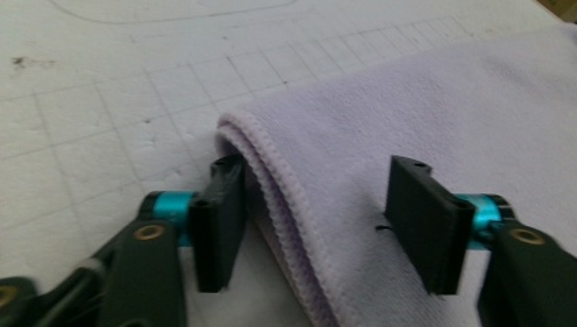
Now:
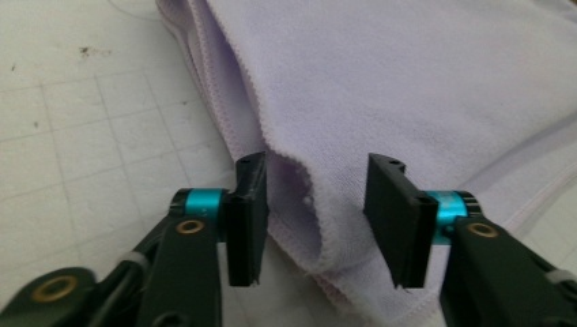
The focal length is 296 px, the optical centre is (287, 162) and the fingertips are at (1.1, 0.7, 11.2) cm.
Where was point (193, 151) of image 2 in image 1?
[160, 180]
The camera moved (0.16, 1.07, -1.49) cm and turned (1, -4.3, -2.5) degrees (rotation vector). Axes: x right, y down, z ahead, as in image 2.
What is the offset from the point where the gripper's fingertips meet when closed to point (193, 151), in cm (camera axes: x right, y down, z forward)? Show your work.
In image 1: (160, 180)
Lens distortion: small
Corrected for the turn = (160, 180) rotated by (-1, 4.3, 2.5) degrees = (185, 180)
Shift in y = 180 - 151 = 29 px
Pixels from centre = 180 - 162 = 18 px
Depth = (focal length · move down - pixels from centre · move ahead) / shift = (296 · 1.07 - 18 · (-1.49)) / 29 = (316.72 - (-26.82)) / 29 = 343.54 / 29 = 11.8 cm
Right of the camera = (x - centre x) · depth / focal length = (193 - 287) · 11.8 / 296 = -3.7 cm
Down from the camera = (y - centre y) · depth / focal length = (151 - 162) · 11.8 / 296 = -0.4 cm
Offset = (right, down, depth) - fingertips = (-3.7, -0.4, 11.8) - (1.1, 0.7, 11.2) = (-4.8, -1.1, 0.6) cm
Is that point where the fingertips would close? maybe
